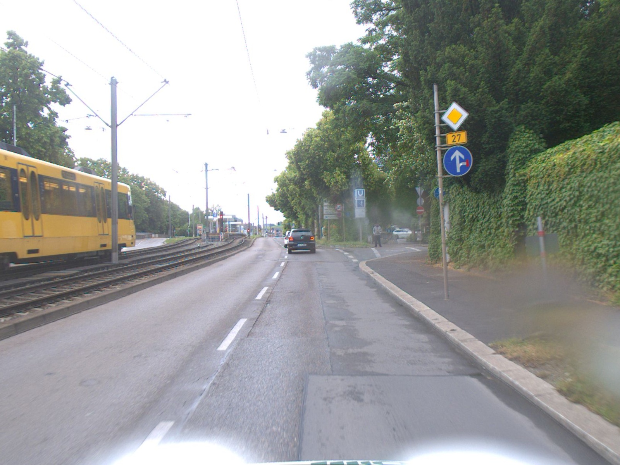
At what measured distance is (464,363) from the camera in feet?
24.8

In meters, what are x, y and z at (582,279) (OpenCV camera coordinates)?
(5.47, 0.91, 12.44)

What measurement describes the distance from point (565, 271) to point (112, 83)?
2004 centimetres

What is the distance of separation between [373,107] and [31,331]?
20209 mm

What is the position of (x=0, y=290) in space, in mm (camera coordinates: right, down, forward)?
(-7444, 1328, 15289)

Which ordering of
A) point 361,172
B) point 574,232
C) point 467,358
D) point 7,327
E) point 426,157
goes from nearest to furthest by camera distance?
point 467,358 → point 7,327 → point 574,232 → point 426,157 → point 361,172

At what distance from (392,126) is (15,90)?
113ft

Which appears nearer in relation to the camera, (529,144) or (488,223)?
(529,144)

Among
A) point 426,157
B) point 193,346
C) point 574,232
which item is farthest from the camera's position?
point 426,157

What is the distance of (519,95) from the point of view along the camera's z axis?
16323 millimetres

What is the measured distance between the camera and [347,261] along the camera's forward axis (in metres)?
29.5

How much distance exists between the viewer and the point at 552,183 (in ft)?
44.7

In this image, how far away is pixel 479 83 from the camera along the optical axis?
15.7 m

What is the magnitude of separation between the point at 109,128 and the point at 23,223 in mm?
8369

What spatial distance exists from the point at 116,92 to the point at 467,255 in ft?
51.9

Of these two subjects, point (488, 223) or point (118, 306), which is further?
point (488, 223)

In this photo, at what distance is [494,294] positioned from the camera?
13041mm

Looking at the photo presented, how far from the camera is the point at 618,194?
10.7 m

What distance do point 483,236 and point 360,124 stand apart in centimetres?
1172

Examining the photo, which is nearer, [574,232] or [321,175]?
[574,232]

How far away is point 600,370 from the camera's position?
18.6 feet

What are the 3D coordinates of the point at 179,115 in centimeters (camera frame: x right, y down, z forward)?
(-544, -463, 2617)

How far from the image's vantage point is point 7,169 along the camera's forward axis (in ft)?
58.7
